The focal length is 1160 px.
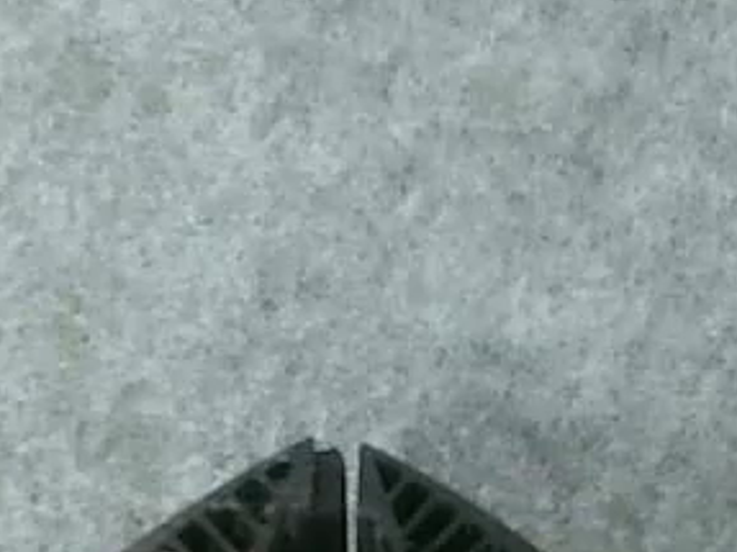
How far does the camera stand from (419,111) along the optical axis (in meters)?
0.14

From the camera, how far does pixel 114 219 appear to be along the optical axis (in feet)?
0.47

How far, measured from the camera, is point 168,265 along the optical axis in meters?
0.14

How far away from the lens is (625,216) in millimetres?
139

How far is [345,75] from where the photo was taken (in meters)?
0.14

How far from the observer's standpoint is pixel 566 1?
0.14 meters

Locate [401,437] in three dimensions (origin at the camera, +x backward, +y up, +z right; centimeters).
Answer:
(-13.7, -1.9, 0.4)

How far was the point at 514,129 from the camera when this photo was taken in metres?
0.14

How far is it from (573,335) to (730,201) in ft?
0.08

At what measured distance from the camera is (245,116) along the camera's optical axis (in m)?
0.14

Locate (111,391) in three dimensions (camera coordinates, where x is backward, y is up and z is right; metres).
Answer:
(-0.139, -0.014, -0.030)

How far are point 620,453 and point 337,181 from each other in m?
0.05

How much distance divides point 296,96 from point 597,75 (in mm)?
36

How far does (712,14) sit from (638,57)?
1.1cm

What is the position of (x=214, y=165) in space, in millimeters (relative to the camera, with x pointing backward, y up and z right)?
(-142, 13, -19)

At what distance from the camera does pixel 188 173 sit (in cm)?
14.2
